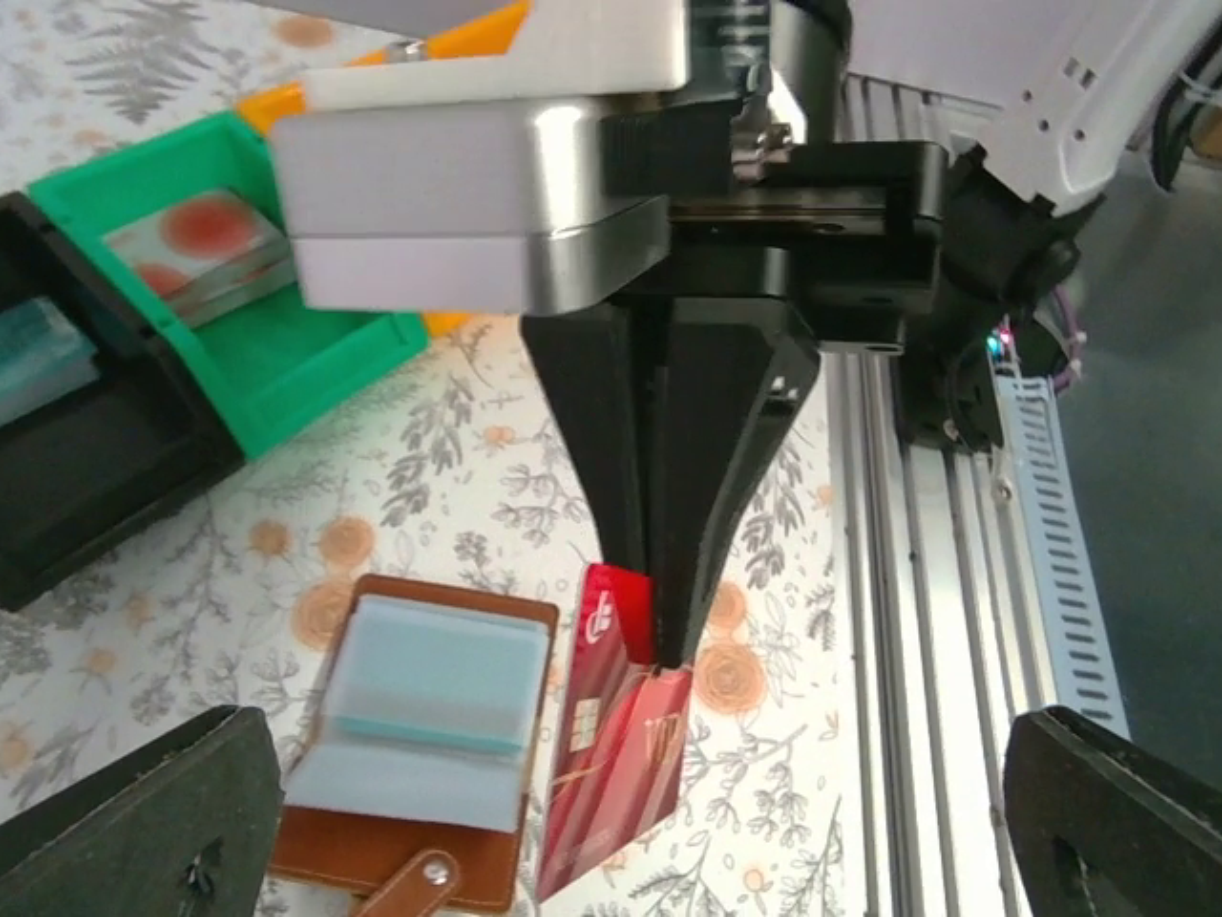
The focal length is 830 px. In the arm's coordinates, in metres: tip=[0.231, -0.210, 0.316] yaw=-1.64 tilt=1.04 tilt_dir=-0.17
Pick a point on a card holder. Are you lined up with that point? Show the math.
Card holder: at (371, 854)
Going straight down, the gripper lands at: (586, 848)
Error right in the image ≈ -0.065 m
Error up in the image ≈ 0.025 m
Image right, in the arm's axes = (cos(yaw), sin(yaw)) = (cos(-1.64), sin(-1.64)) = (-0.069, -0.998)
Image up, in the arm's axes = (-sin(yaw), cos(yaw)) = (0.998, -0.069)
Move = error right × image right + error up × image up = -0.065 × (-0.069, -0.998) + 0.025 × (0.998, -0.069) = (0.029, 0.063) m
New position = tip + move = (0.231, -0.210) + (0.029, 0.063) = (0.260, -0.147) m
Distance to move = √(0.029² + 0.063²) = 0.069 m
Lined up (within 0.02 m)? 0.069 ≥ 0.02, so no
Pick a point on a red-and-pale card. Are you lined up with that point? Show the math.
Red-and-pale card: at (623, 715)
Going straight down, the gripper lands at: (586, 848)
Error right in the image ≈ 0.006 m
Error up in the image ≈ 0.024 m
Image right, in the arm's axes = (cos(yaw), sin(yaw)) = (cos(-1.64), sin(-1.64)) = (-0.069, -0.998)
Image up, in the arm's axes = (-sin(yaw), cos(yaw)) = (0.998, -0.069)
Move = error right × image right + error up × image up = 0.006 × (-0.069, -0.998) + 0.024 × (0.998, -0.069) = (0.024, -0.008) m
New position = tip + move = (0.231, -0.210) + (0.024, -0.008) = (0.255, -0.218) m
Distance to move = √(0.024² + (-0.008)²) = 0.025 m
Lined up (within 0.02 m)? 0.025 ≥ 0.02, so no
